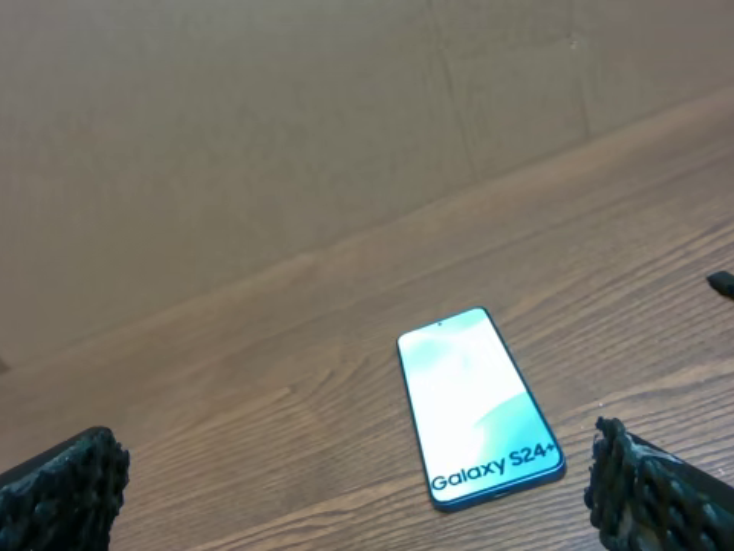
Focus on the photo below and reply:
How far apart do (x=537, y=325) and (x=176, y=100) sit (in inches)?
17.59

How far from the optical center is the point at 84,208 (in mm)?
588

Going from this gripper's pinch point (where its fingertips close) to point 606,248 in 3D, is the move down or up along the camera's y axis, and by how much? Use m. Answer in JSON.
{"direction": "up", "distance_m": 0.056}

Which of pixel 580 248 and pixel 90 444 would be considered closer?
pixel 90 444

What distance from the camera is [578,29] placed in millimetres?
561

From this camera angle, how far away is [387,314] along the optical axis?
449 mm

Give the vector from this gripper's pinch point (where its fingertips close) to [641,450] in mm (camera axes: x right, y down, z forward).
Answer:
(47, -5, -13)

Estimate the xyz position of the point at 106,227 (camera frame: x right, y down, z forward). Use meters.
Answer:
(-0.318, -0.059, 0.601)

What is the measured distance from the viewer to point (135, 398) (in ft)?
1.59

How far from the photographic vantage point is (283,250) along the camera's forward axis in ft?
2.09

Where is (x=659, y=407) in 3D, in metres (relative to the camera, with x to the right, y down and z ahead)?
(0.162, 0.073, 0.274)

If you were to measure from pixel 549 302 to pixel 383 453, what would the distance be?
0.569 ft

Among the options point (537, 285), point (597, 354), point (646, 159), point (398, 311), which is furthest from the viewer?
point (646, 159)

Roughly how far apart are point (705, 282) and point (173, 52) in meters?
0.54

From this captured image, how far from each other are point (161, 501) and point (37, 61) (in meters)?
0.47

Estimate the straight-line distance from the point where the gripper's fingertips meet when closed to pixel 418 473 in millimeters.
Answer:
219

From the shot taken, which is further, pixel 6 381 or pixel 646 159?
pixel 6 381

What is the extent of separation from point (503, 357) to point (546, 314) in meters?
0.06

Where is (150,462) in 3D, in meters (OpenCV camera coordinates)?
(-0.174, 0.150, 0.395)

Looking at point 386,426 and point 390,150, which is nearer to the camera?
point 386,426

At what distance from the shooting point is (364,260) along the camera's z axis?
55.5 cm

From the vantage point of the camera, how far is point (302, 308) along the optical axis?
1.699 feet

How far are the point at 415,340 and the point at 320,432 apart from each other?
100 mm

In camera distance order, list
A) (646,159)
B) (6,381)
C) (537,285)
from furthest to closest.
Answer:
(6,381) → (646,159) → (537,285)

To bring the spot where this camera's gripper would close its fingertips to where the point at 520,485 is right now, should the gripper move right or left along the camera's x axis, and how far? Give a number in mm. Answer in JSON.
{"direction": "right", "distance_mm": 83}

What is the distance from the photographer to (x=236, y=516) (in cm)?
31.7

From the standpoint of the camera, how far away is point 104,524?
0.296 feet
